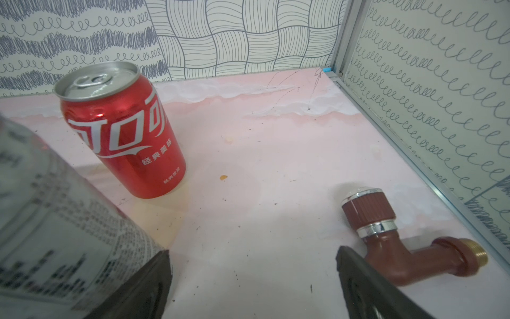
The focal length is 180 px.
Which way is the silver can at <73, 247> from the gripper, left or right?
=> To reach the silver can at <73, 247>, the hand has to go left.
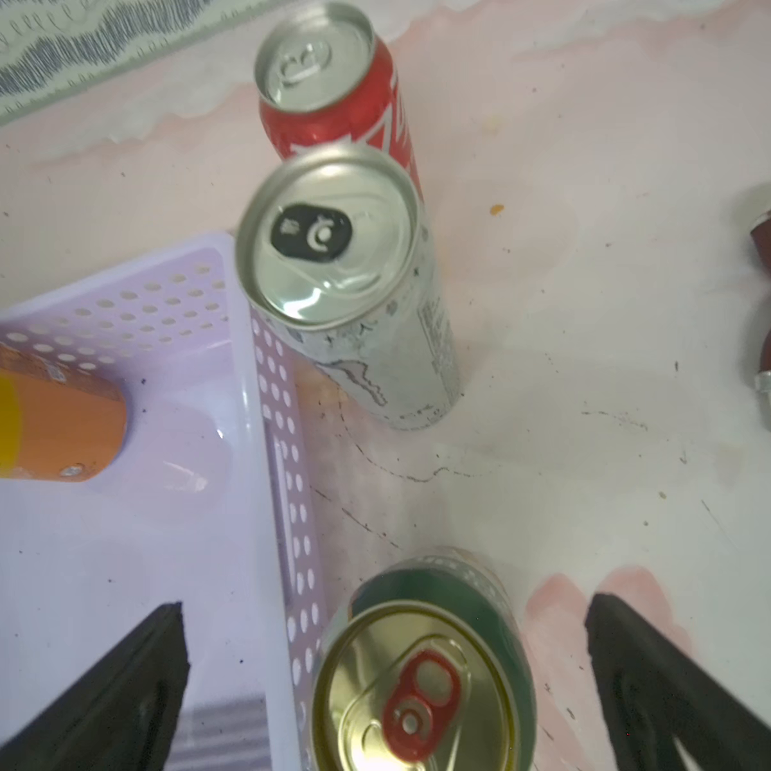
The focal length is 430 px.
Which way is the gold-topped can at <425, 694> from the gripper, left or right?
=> To reach the gold-topped can at <425, 694>, the hand has to go right.
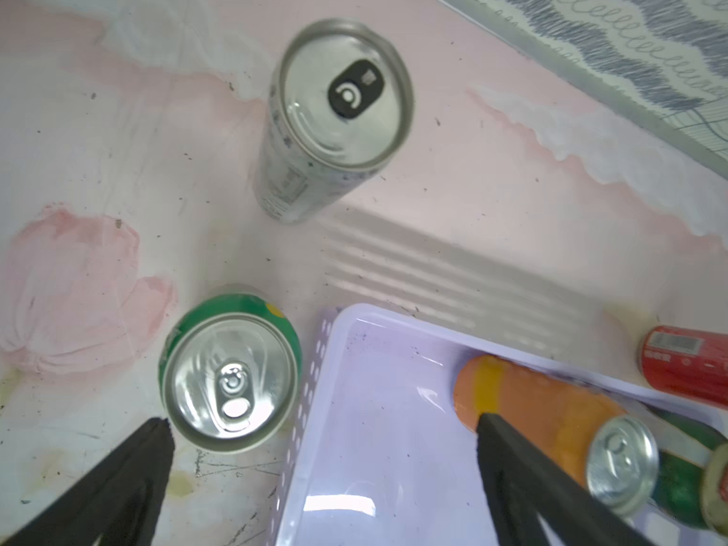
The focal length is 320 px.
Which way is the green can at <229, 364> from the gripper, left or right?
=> To reach the green can at <229, 364>, the hand has to go left.
